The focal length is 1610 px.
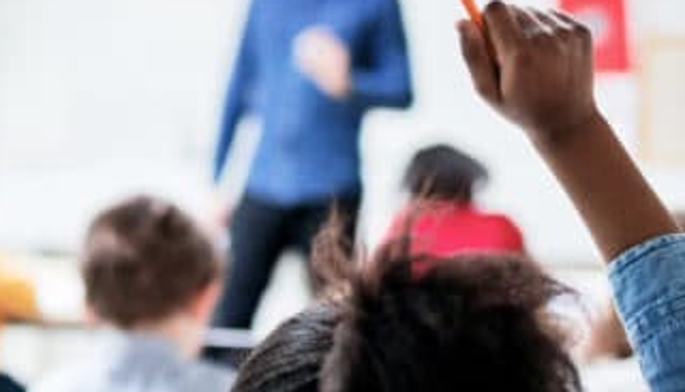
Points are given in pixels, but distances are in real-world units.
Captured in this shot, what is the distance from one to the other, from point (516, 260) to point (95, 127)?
5.24 meters

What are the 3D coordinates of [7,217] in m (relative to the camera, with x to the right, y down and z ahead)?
(-1.29, 0.08, 6.15)

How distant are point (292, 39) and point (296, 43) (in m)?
0.05

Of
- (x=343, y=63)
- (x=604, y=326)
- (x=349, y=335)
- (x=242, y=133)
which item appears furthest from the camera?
(x=242, y=133)

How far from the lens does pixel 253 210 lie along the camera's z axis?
14.2ft

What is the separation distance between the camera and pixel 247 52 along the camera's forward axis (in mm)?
4451

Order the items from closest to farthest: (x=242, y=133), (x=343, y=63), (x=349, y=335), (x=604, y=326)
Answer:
(x=349, y=335) < (x=604, y=326) < (x=343, y=63) < (x=242, y=133)

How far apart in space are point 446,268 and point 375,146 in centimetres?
492

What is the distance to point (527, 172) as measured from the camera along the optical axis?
568 cm

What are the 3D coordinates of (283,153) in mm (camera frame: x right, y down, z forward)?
(-158, -115, 4332)

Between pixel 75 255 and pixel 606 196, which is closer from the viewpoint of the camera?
pixel 606 196

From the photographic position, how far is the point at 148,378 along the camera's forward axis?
8.77ft

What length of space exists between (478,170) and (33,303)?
1436 mm

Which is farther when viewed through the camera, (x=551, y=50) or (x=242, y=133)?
(x=242, y=133)

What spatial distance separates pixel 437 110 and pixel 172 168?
3.30 feet

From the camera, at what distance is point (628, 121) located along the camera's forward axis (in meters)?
5.58

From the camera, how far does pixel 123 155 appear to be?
6.00 metres

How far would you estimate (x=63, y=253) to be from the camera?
6.12m

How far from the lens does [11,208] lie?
6.15m

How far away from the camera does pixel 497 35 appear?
87cm

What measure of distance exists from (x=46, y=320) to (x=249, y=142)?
167 centimetres

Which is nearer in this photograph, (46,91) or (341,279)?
(341,279)

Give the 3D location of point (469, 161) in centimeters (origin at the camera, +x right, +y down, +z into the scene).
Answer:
(25, -7, 327)
